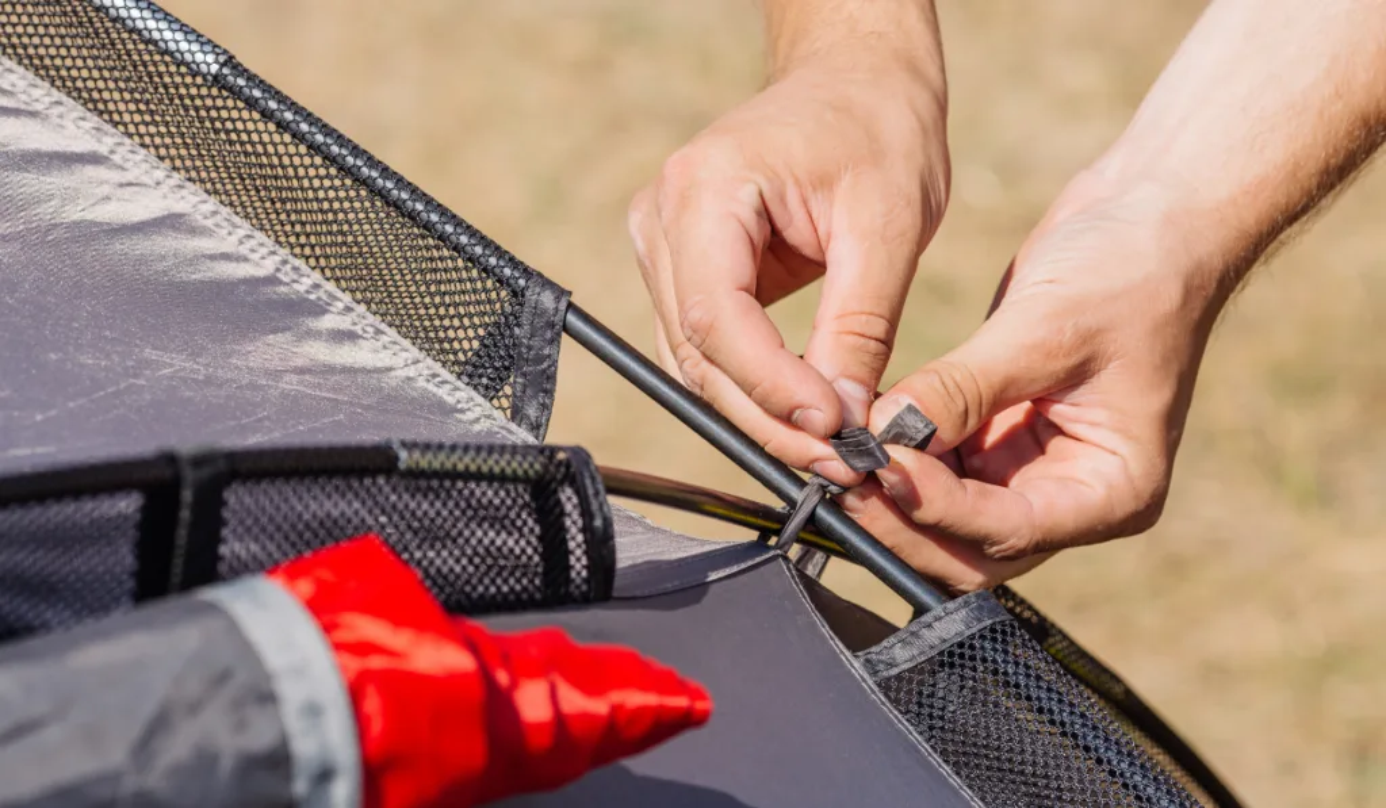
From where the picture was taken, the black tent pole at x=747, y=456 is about 59 centimetres away.
